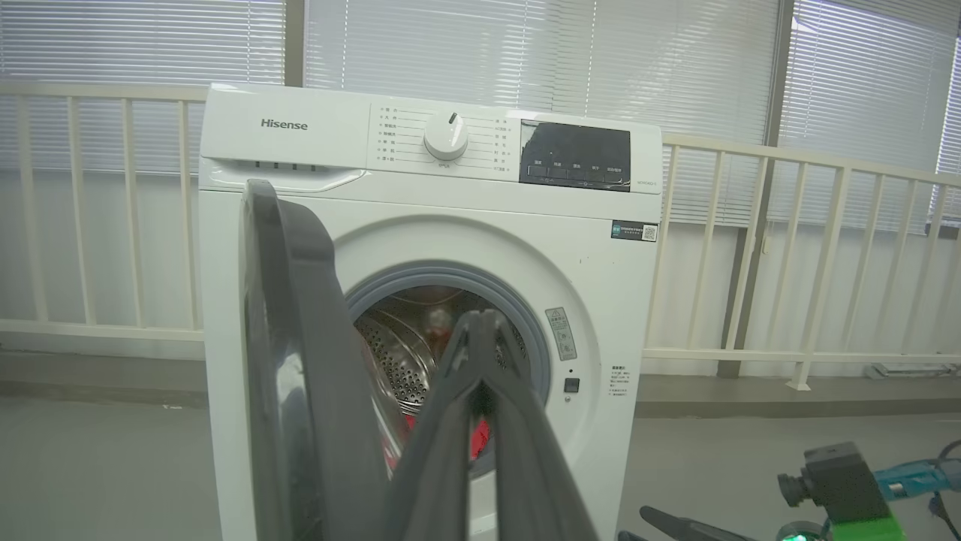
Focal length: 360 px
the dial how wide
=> 52 millimeters
